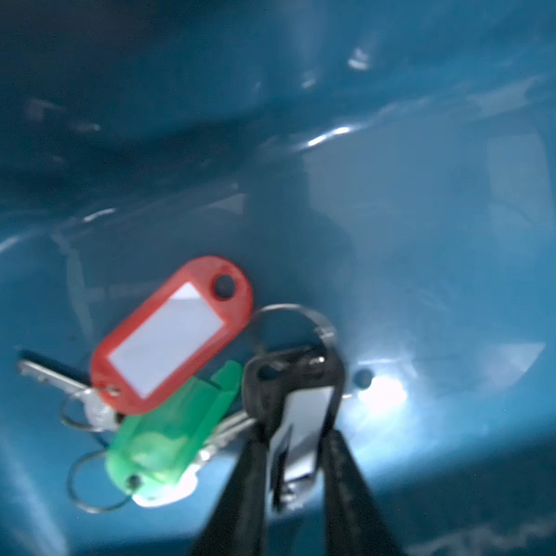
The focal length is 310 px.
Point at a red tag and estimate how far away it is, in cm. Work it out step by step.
Pixel: (184, 325)
Edges: (103, 399), (240, 271)
Apparent size = sqrt((240 - 103)^2 + (399 - 271)^2) = 187 px
True size: about 4.7 cm
Depth = focal length * true size / apparent size = 310 * 4.7 / 187 = 7.8 cm
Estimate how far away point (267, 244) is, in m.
0.081
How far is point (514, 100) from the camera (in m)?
0.077
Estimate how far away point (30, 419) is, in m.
0.086
